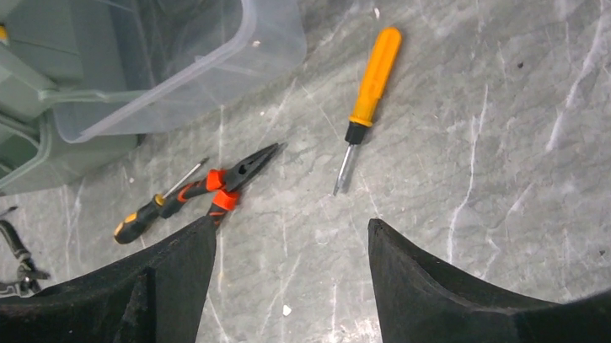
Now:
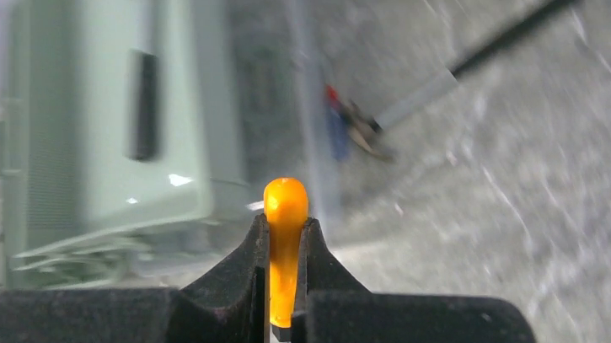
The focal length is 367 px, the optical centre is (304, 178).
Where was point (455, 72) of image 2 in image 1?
out of view
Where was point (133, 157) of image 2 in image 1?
out of view
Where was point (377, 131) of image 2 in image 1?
out of view
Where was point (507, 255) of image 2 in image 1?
[530, 31]
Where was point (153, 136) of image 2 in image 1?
out of view
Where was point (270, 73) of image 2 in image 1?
out of view
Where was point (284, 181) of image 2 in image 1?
moved
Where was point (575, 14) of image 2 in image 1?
out of view
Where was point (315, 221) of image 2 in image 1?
moved
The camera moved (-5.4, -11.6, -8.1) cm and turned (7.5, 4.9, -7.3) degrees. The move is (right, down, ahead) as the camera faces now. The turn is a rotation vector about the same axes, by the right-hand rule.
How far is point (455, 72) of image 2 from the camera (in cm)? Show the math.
In image 1: out of view, so can't triangulate
Estimated depth ≈ 37.3 cm
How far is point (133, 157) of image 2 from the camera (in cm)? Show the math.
In image 1: out of view, so can't triangulate
Estimated depth ≈ 26.3 cm
